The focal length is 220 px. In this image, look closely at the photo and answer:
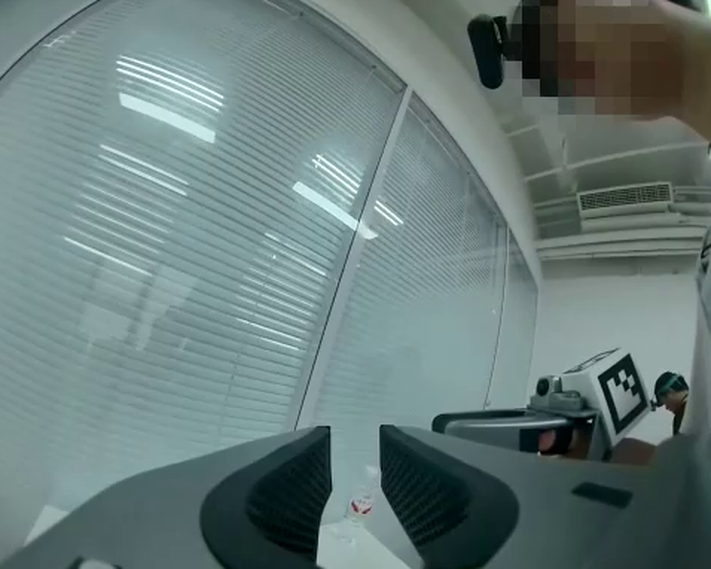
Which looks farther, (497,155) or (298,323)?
(497,155)

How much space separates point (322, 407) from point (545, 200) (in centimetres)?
305.1

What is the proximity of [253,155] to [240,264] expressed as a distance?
0.264 m

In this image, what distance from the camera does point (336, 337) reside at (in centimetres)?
56.8

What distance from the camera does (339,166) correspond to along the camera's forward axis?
2.078ft

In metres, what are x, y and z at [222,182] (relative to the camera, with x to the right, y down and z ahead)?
(-0.281, -0.227, 0.429)

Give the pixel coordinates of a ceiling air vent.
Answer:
(628, 201)

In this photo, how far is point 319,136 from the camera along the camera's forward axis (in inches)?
23.49

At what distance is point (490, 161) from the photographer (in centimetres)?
135.6

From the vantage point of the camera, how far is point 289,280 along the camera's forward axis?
1.674 ft

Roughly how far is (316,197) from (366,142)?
32.3cm

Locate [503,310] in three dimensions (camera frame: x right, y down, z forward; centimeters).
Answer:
(95.0, 14.3, 129.1)

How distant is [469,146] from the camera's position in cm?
115.8

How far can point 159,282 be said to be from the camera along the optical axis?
1.121ft

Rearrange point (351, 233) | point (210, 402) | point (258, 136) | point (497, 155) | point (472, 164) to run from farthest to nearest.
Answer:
point (497, 155), point (472, 164), point (351, 233), point (258, 136), point (210, 402)

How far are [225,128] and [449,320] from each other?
0.977m

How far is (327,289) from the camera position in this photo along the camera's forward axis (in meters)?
0.572
